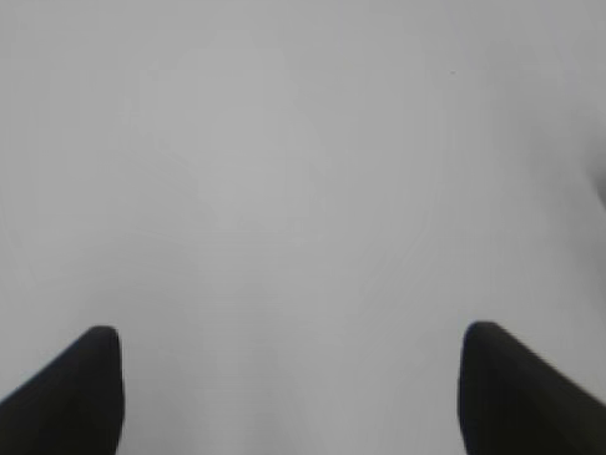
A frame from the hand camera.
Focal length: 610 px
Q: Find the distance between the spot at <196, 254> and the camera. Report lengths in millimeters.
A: 420
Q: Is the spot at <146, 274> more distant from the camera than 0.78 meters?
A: No
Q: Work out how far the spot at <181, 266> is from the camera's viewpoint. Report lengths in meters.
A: 0.414
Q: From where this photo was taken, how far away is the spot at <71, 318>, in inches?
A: 15.1
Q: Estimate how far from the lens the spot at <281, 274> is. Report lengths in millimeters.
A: 412
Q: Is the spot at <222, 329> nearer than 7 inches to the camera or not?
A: No
